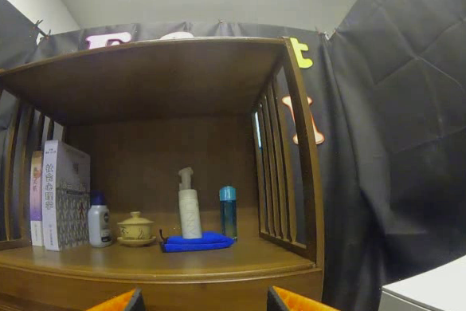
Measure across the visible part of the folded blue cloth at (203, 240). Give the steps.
Real size ≈ 14.0 cm
Endpoints: (162, 245), (233, 238)
Size in pixels = √((233 − 162)² + (245 − 238)²) = 71 px
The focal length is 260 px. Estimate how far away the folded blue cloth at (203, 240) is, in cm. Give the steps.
Depth = focal length × real size / size in pixels = 260 × 14.0 / 71 = 51.3 cm
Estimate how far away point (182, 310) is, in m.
0.29
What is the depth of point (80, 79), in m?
0.43
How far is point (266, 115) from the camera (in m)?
0.51
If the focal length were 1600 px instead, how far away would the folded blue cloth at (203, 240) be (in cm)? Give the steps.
Depth = focal length × real size / size in pixels = 1600 × 14.0 / 71 = 315.5 cm
